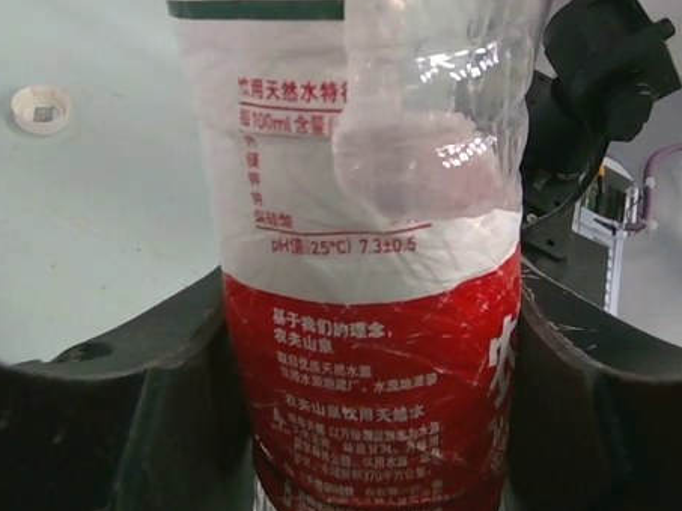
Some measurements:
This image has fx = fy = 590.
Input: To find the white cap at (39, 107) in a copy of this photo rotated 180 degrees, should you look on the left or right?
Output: right
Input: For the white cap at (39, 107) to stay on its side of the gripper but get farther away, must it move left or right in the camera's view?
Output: left
